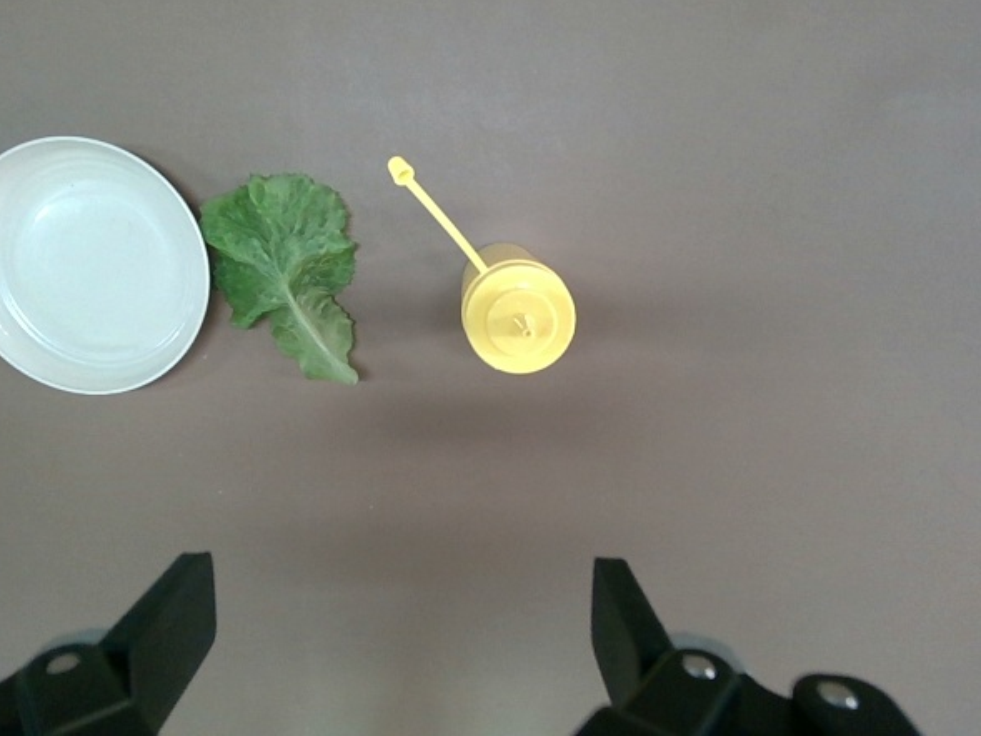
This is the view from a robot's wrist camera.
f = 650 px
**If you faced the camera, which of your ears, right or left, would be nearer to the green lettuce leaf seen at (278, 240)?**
right

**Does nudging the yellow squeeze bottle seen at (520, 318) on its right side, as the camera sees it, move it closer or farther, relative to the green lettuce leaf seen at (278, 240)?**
closer

